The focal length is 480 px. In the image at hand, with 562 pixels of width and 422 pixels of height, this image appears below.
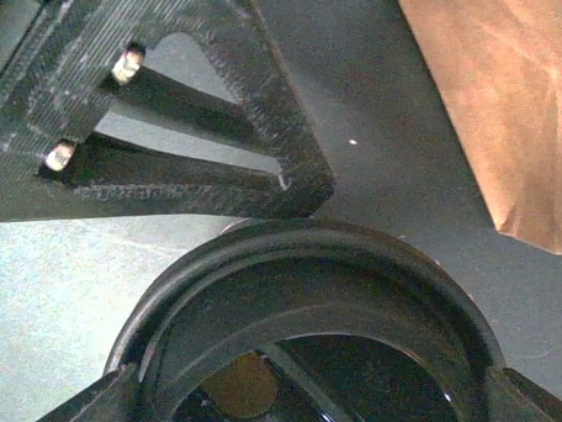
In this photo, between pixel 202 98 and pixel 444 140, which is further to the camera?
pixel 444 140

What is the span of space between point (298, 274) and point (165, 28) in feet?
0.16

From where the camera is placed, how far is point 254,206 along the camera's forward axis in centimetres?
11.6

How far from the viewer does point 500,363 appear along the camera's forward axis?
97mm

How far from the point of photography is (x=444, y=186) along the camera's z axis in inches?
8.20

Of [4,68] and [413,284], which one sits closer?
[4,68]

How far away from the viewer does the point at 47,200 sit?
9.2cm

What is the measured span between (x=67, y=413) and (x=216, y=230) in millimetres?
140

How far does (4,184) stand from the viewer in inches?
3.36

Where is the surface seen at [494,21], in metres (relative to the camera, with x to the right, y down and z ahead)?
(0.065, -0.057, 0.145)

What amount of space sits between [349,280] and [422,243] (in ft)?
0.43

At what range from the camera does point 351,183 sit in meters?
0.21

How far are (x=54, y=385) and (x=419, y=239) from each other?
7.06 inches

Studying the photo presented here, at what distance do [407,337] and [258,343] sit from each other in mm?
27

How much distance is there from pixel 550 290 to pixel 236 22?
7.73 inches

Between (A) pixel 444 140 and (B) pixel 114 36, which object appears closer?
(B) pixel 114 36

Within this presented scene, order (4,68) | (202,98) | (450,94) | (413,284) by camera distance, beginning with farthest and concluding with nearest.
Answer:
(450,94) → (202,98) → (413,284) → (4,68)

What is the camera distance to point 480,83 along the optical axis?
179 millimetres

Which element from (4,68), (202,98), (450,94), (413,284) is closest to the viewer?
(4,68)

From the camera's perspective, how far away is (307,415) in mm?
96

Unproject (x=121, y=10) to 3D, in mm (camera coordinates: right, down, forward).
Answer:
(-23, -29, 71)

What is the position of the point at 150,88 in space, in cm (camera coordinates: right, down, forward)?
(-3.5, -3.3, 13.1)

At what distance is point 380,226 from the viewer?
0.21 m
